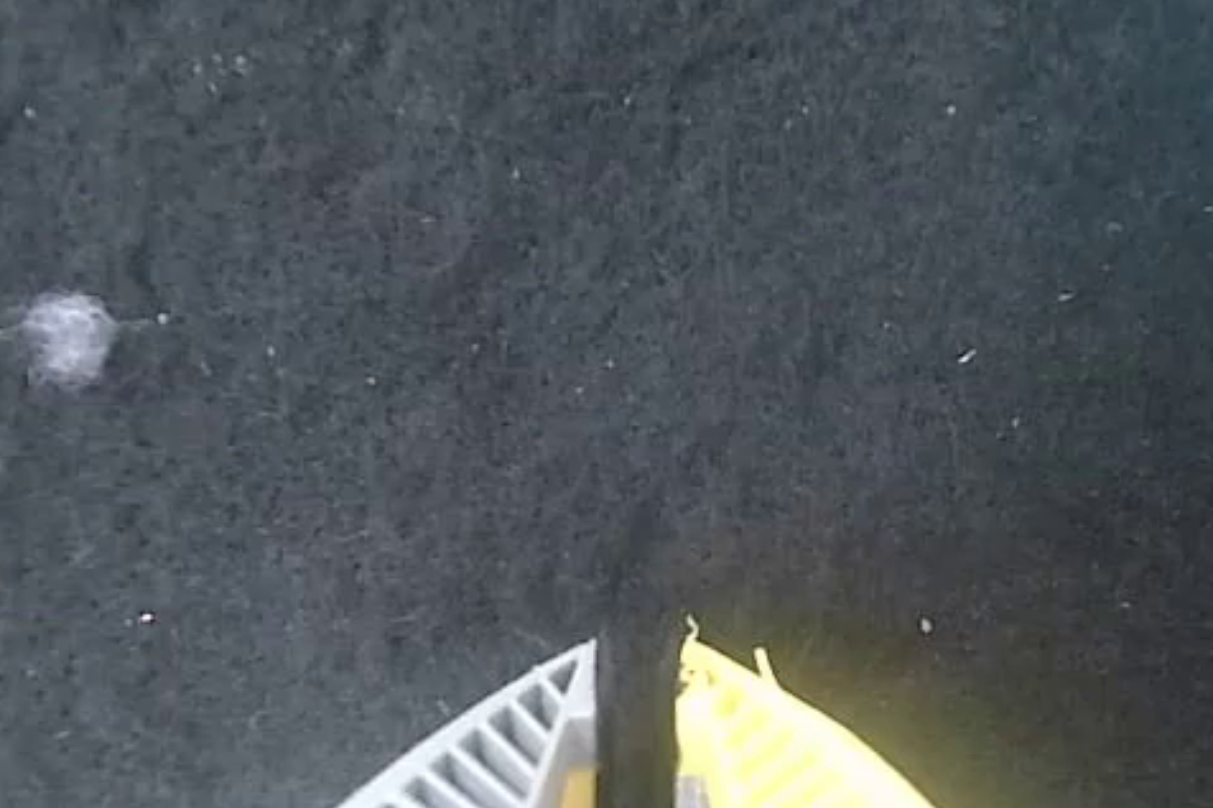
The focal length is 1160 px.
[request] Estimate the small white fleck's real width, not how big it looks in the image. Tell me briefly.
[reply] The physical width of the small white fleck comes out to 1.1 cm.
[request] Tell me how far into the scene the small white fleck sits, measured from the camera. Tell me briefly.
[reply] From where the picture was taken, the small white fleck is about 14.1 cm away.
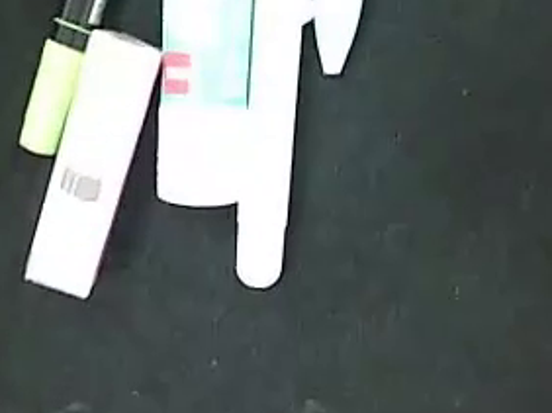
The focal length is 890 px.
[request] Estimate the white eraser's real width, not how big it looks in the image. Tell me briefly.
[reply] The physical width of the white eraser comes out to 1.7 cm.
[request] Tell me how far into the scene the white eraser sits, measured from the camera. Tell me briefly.
[reply] From where the picture was taken, the white eraser is about 21.0 cm away.
